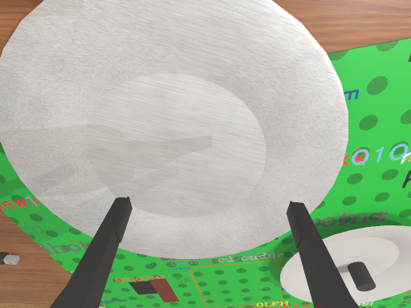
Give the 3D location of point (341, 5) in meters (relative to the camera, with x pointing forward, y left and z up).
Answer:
(0.124, -0.071, 0.077)

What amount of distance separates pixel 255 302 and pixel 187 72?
33.7cm

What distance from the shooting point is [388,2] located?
0.12m

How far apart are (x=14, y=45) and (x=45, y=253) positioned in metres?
0.24

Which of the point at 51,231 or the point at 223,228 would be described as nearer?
the point at 223,228

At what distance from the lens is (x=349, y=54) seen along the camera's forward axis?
137 millimetres

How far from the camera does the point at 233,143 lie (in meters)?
0.17

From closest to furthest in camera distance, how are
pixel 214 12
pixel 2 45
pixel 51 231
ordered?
pixel 214 12
pixel 2 45
pixel 51 231

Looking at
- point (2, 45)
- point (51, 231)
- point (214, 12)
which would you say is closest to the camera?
point (214, 12)

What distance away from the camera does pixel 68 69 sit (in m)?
0.13

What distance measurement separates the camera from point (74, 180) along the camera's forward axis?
0.19 meters

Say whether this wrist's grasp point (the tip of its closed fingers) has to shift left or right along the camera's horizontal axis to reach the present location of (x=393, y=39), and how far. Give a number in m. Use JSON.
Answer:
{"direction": "right", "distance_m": 0.103}

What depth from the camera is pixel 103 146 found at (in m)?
0.17

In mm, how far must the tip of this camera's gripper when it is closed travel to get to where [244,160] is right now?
75

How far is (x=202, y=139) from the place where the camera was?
169mm

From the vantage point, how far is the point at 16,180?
20.2 cm

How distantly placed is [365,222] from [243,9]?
222 mm

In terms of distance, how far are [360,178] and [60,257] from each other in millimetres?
320

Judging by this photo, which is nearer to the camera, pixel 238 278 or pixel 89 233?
pixel 89 233

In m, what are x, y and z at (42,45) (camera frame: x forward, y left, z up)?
(0.124, 0.085, 0.056)

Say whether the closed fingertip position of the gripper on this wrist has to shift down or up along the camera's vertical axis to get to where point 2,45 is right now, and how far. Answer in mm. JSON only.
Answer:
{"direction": "up", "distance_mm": 87}

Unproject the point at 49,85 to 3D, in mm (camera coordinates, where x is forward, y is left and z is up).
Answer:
(140, 91, 40)

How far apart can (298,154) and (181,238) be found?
136 mm

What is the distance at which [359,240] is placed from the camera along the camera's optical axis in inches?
9.41

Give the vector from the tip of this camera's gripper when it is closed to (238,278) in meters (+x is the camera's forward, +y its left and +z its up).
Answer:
(0.186, -0.040, -0.132)

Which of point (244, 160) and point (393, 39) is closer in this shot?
point (393, 39)

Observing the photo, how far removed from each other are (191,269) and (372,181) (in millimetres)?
214
